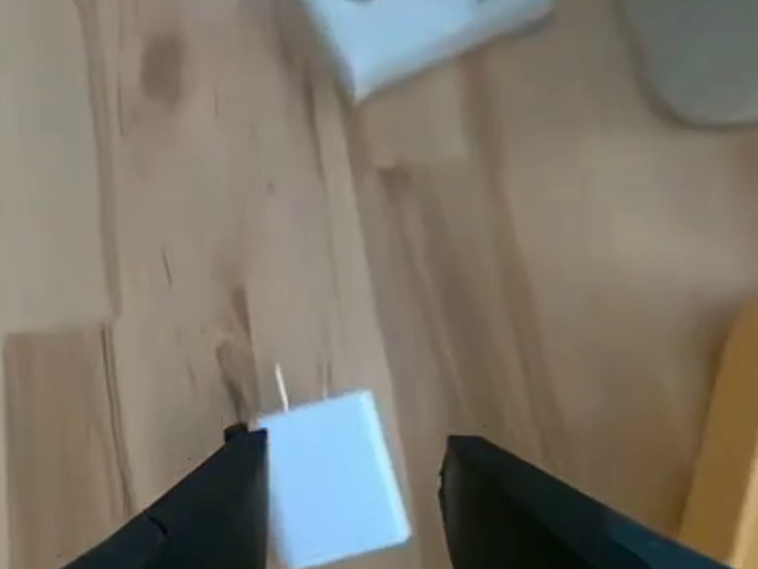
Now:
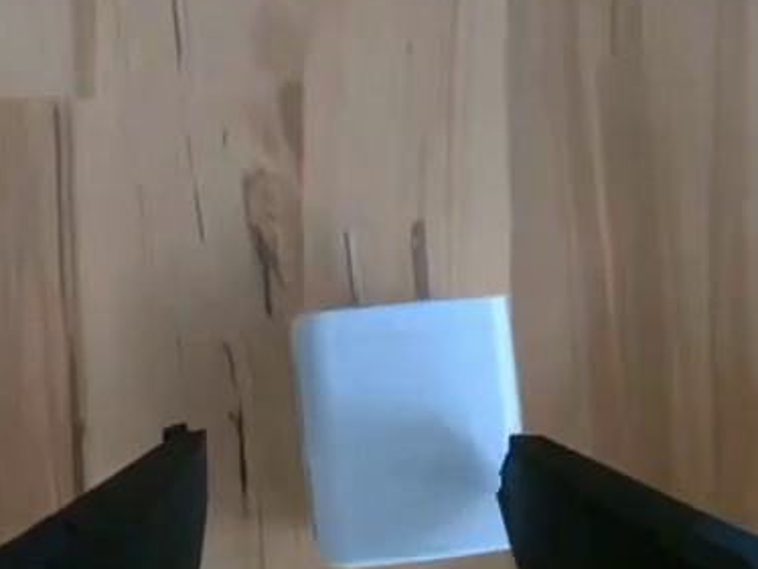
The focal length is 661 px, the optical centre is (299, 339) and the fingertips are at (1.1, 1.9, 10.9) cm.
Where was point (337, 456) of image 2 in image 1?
[290, 498]
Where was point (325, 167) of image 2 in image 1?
[264, 334]
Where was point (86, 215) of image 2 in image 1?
[124, 385]
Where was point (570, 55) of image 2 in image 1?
[405, 248]
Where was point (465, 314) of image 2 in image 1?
[346, 404]
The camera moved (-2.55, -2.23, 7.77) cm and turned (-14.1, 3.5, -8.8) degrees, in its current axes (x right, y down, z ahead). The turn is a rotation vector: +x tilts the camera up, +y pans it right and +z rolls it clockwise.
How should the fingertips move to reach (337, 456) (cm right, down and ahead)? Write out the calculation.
Same point in image 1: (290, 498)
Lens distortion: small
With the camera's turn undone = (290, 498) rotated by (14.1, -3.5, 8.8) degrees = (239, 327)
Shift in y = 327 - 456 = -129 px
Pixels from centre = 327 - 339 = -12 px
Depth = (focal length * move down - pixels from centre * move ahead) / shift = (661 * (-2.23) - (-12) * 7.77) / (-129) = (-1474.03 - (-93.24)) / (-129) = -1380.79 / (-129) = 10.7 cm
Right of the camera = (x - centre x) * depth / focal length = (337 - 299) * 10.7 / 661 = 0.6 cm
Down from the camera = (y - centre y) * depth / focal length = (456 - 339) * 10.7 / 661 = 1.9 cm
From the fingertips = (right, down, depth) - fingertips = (0.6, 1.9, 10.7) - (1.1, 1.9, 10.9) = (-0.5, 0.0, -0.2) cm
Would the fingertips close on that exact spot? yes
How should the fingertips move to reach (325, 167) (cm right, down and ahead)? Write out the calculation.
Same point in image 1: (264, 334)
Lens distortion: small
With the camera's turn undone = (264, 334) rotated by (14.1, -3.5, 8.8) degrees = (235, 159)
Shift in x = 235 - 325 = -90 px
Pixels from centre = 235 - 299 = -64 px
Depth = (focal length * move right - pixels from centre * move ahead) / shift = (661 * (-2.55) - (-64) * 7.77) / (-90) = (-1685.55 - (-497.28)) / (-90) = -1188.27 / (-90) = 13.2 cm
Right of the camera = (x - centre x) * depth / focal length = (325 - 299) * 13.2 / 661 = 0.5 cm
Down from the camera = (y - centre y) * depth / focal length = (167 - 339) * 13.2 / 661 = -3.4 cm
From the fingertips = (right, down, depth) - fingertips = (0.5, -3.4, 13.2) - (1.1, 1.9, 10.9) = (-0.6, -5.3, 2.3) cm
Would the fingertips close on that exact spot? no
